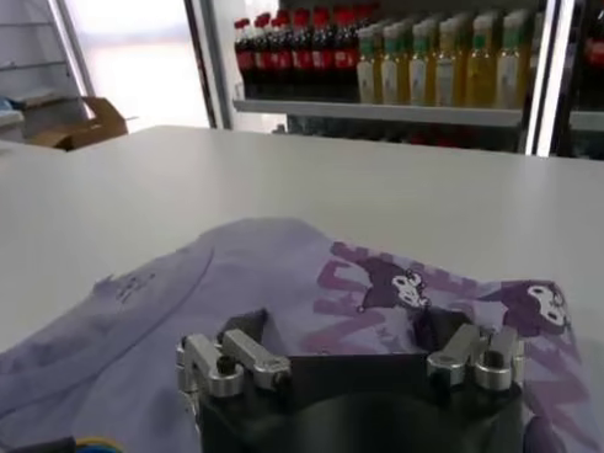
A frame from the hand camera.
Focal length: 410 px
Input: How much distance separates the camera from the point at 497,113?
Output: 0.924 meters.
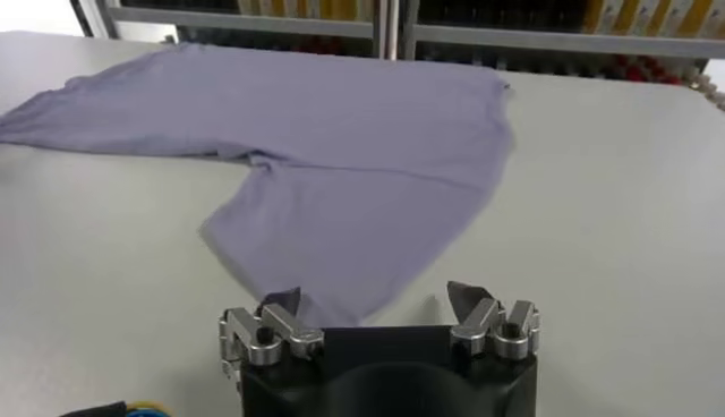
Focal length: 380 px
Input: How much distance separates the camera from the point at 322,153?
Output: 0.385 meters.
